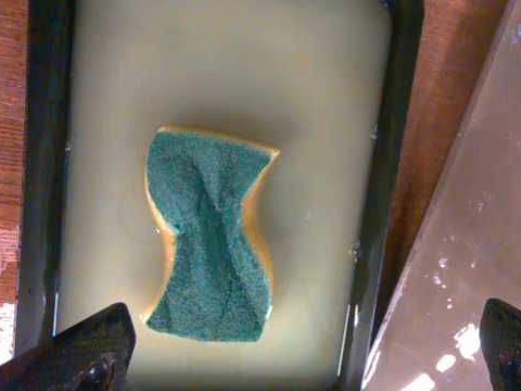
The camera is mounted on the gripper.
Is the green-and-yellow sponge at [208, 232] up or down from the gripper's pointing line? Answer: Go down.
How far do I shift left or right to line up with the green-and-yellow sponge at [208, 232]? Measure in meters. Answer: From here, 0.054 meters left.
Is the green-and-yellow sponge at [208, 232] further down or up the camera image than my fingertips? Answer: The green-and-yellow sponge at [208, 232] is further up in the camera image.
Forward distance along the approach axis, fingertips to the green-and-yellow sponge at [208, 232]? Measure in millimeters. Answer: About 93 millimeters along the axis.
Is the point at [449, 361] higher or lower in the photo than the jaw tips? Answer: The point at [449, 361] is lower in the photo.
